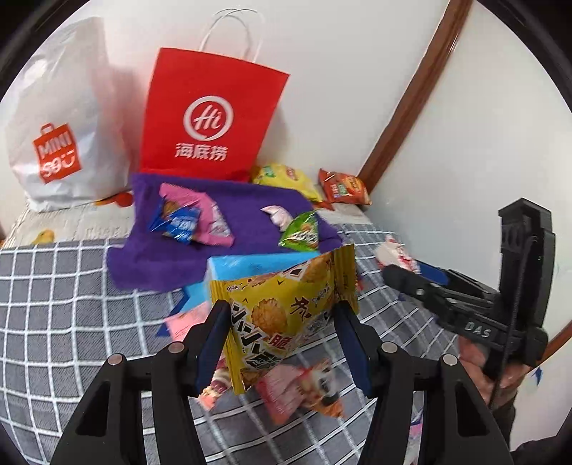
which is nearer, the surface at (196,221) or the surface at (281,177)
=> The closer one is the surface at (196,221).
which is nearer, the surface at (385,301) or the surface at (148,215)
=> The closer one is the surface at (148,215).
which is nearer, the surface at (409,191) or the surface at (206,403)
=> The closer one is the surface at (206,403).
